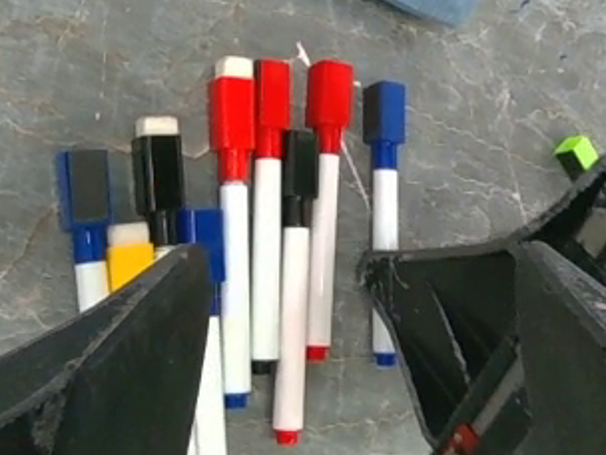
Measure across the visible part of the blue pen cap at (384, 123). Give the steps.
Actual size: about 3.2 cm
Opposite edges: (384, 80), (384, 168)
Size in pixels = 168 - 80 = 88 px
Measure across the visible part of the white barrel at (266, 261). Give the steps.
Actual size: about 6.6 cm
Opposite edges: (266, 158), (266, 360)
Size in pixels = 360 - 158 = 202 px
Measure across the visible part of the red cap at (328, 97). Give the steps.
Actual size: about 3.3 cm
Opposite edges: (328, 60), (328, 152)
Size in pixels = 152 - 60 = 92 px
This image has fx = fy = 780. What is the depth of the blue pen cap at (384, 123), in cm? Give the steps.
Distance from the camera = focal length * actual size / size in pixels = 780 * 3.2 / 88 = 28.4 cm
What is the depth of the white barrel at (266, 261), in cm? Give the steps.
Distance from the camera = focal length * actual size / size in pixels = 780 * 6.6 / 202 = 25.5 cm
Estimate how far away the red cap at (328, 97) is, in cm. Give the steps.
Distance from the camera = focal length * actual size / size in pixels = 780 * 3.3 / 92 = 28.0 cm
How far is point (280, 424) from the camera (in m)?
0.251
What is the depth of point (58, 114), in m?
0.236
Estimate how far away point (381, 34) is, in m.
0.309
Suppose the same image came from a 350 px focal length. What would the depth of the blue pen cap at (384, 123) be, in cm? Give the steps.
Distance from the camera = focal length * actual size / size in pixels = 350 * 3.2 / 88 = 12.7 cm
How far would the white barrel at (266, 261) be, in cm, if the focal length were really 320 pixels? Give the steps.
Distance from the camera = focal length * actual size / size in pixels = 320 * 6.6 / 202 = 10.5 cm
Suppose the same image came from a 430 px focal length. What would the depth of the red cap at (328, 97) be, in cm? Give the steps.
Distance from the camera = focal length * actual size / size in pixels = 430 * 3.3 / 92 = 15.4 cm
